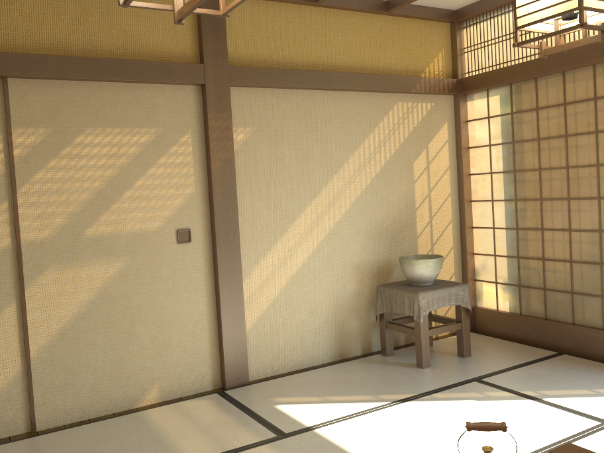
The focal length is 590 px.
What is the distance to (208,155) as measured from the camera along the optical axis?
423cm

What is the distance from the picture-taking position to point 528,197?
4992 mm

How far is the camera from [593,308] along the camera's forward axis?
4.57 metres

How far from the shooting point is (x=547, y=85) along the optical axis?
4746 mm

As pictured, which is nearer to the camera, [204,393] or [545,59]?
[204,393]

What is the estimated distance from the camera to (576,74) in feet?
14.8

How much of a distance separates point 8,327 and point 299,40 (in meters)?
2.95

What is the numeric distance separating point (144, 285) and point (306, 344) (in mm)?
1422

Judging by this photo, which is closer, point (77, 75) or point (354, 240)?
point (77, 75)

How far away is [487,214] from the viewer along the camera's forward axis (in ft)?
17.7

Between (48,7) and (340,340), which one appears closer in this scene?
(48,7)

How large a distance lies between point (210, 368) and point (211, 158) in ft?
5.05

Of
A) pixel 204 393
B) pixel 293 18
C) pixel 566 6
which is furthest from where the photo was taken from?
pixel 293 18

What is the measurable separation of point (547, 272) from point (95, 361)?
11.8ft

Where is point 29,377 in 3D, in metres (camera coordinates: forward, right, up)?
(3.71, -1.72, -0.95)

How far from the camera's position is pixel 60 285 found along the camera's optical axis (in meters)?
3.79

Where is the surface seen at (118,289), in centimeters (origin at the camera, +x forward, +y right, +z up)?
(398, -125, -43)

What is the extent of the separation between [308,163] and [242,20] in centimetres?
120

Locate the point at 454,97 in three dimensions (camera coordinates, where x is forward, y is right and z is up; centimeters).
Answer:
(549, 143, 121)

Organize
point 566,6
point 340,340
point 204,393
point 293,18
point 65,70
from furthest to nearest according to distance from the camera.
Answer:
point 340,340, point 293,18, point 204,393, point 65,70, point 566,6

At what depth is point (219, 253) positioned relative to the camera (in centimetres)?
426

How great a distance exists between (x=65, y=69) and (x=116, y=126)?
0.47m

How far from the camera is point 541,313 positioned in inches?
196
